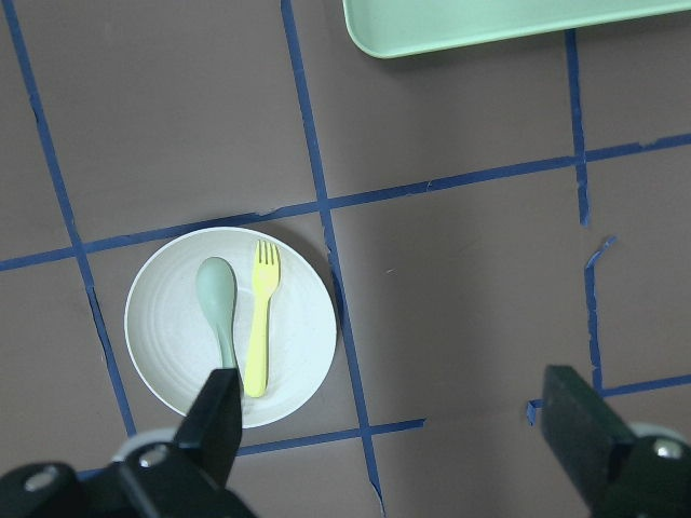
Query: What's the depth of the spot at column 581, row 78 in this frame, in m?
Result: 0.448 m.
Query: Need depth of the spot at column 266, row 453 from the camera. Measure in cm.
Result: 53.1 cm.
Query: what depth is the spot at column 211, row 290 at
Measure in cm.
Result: 48.0 cm.
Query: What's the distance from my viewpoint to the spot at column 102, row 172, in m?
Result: 0.468 m.
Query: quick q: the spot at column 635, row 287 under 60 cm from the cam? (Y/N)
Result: Y.
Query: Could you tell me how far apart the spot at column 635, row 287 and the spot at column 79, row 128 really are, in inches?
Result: 21.4 in.
